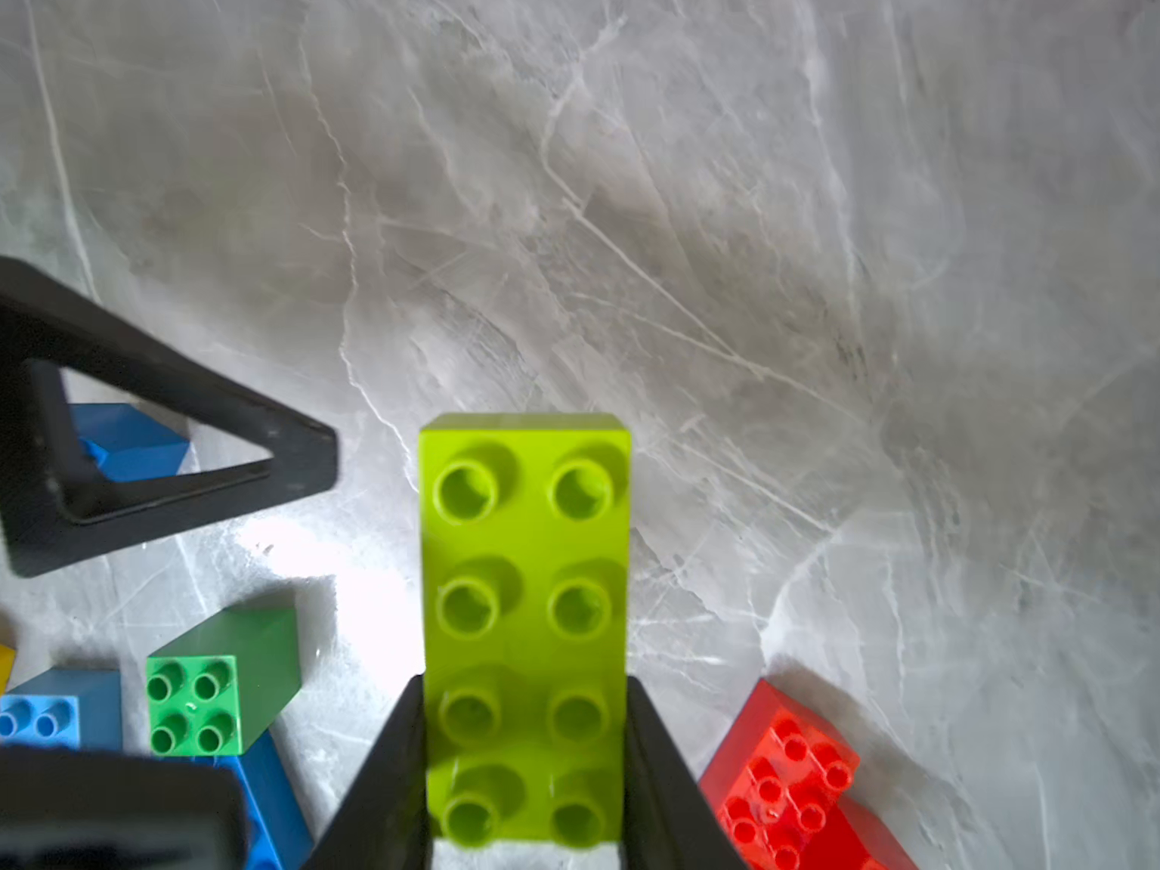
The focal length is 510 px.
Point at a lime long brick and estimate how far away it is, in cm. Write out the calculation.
Pixel: (524, 478)
Endpoints: (424, 631), (625, 631)
Size in pixels = 625 − 424 = 201 px
Physical size ≈ 3.0 cm
Distance = focal length × physical size ÷ size in pixels = 510 × 3.0 ÷ 201 = 7.6 cm
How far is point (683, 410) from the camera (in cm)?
19.4
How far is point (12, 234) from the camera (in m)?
0.208
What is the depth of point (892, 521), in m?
0.190
